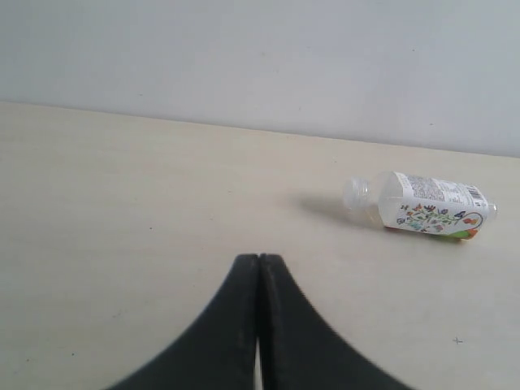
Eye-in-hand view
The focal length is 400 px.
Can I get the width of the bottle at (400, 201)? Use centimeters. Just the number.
6.8

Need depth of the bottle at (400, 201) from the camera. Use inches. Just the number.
18.9

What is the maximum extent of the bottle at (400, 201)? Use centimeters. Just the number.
18.3

